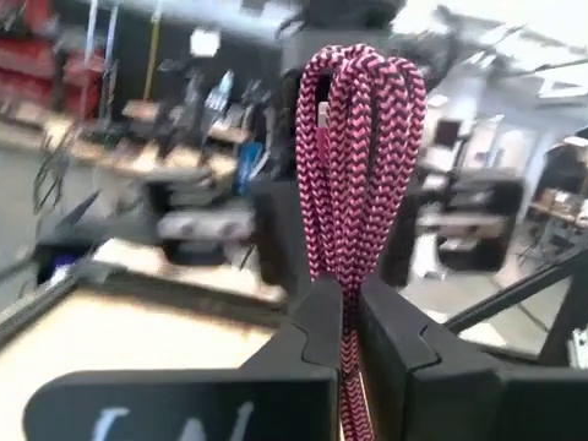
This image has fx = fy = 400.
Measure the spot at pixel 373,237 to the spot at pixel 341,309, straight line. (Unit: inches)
~1in
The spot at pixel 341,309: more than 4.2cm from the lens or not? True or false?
true
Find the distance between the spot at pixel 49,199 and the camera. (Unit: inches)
~73in
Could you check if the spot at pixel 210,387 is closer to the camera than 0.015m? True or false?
false
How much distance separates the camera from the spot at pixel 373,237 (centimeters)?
~10cm
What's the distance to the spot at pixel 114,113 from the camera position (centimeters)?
~435cm
